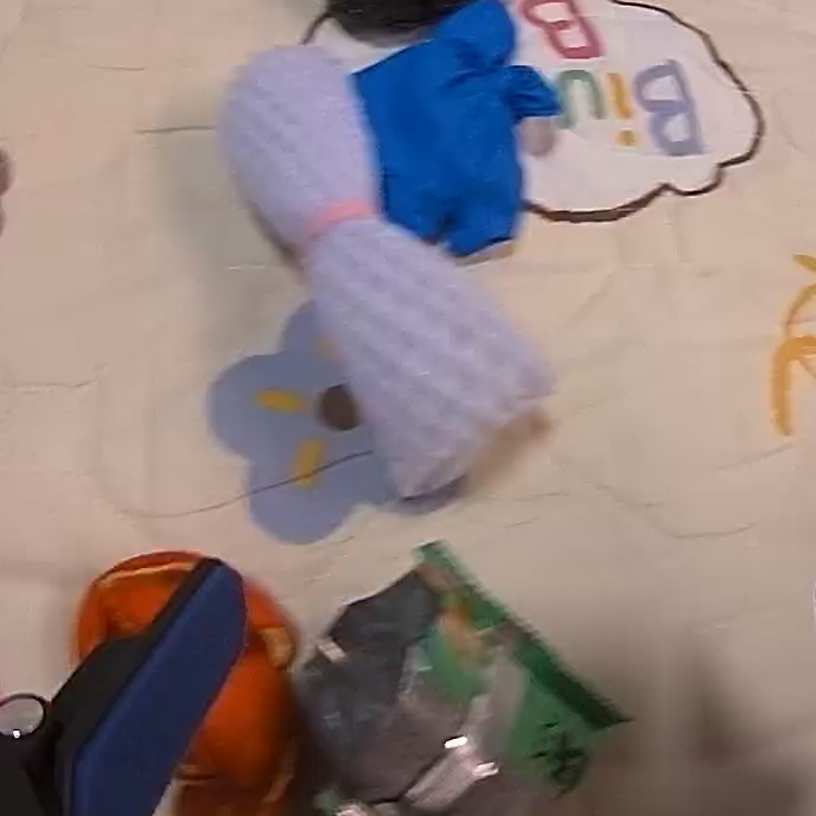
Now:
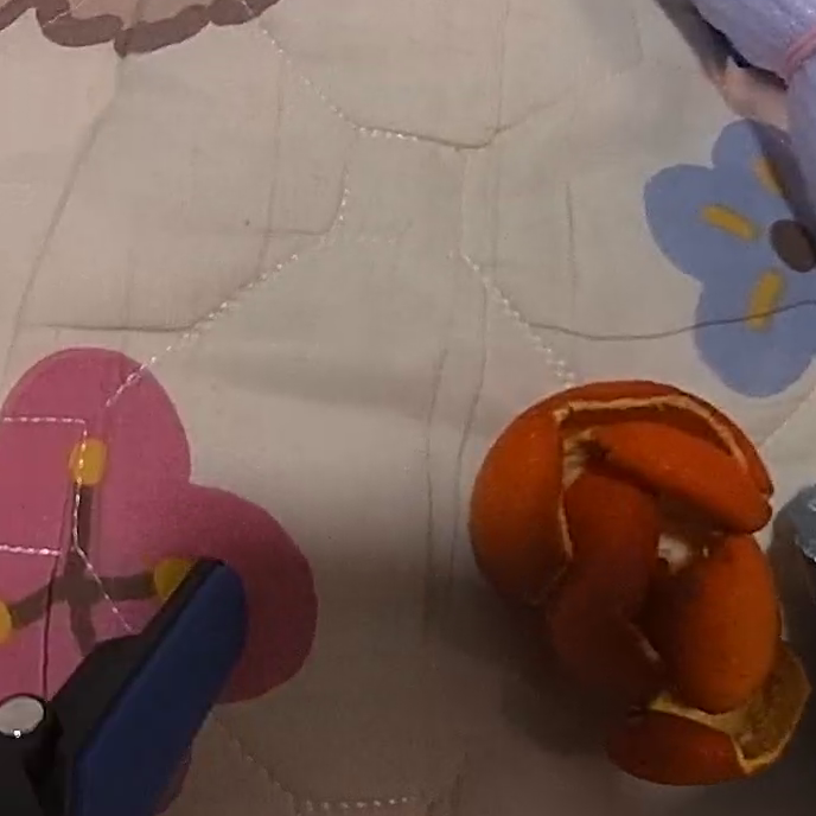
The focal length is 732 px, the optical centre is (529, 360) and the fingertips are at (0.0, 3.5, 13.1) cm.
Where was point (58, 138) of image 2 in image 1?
out of view
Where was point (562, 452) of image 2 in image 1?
[101, 611]
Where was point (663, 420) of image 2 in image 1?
[159, 582]
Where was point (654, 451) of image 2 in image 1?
[139, 607]
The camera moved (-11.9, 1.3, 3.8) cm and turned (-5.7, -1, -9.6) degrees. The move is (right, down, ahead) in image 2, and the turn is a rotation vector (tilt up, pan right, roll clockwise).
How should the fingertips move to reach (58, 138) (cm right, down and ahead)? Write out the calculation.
In image 1: out of view, so can't triangulate
Estimated depth ≈ 12.6 cm
Right of the camera ≈ -10.0 cm
Down from the camera ≈ -4.7 cm
Offset = (right, down, depth) - fingertips = (-10.0, -4.7, 12.6) - (0.0, 3.5, 13.1) = (-10.0, -8.2, -0.5) cm
Would the fingertips close on that exact spot? no
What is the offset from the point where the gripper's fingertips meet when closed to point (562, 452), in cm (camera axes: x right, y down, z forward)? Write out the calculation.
In image 1: (101, 611)
Lens distortion: too large to triangulate
Estimated depth ≈ 12.3 cm
Right of the camera = (x - centre x) · depth / focal length = (562 - 529) · 12.3 / 732 = 0.6 cm
Down from the camera = (y - centre y) · depth / focal length = (452 - 360) · 12.3 / 732 = 1.5 cm
Offset = (right, down, depth) - fingertips = (0.6, 1.5, 12.3) - (0.0, 3.5, 13.1) = (0.6, -2.0, -0.8) cm
Would the fingertips close on that exact spot? no
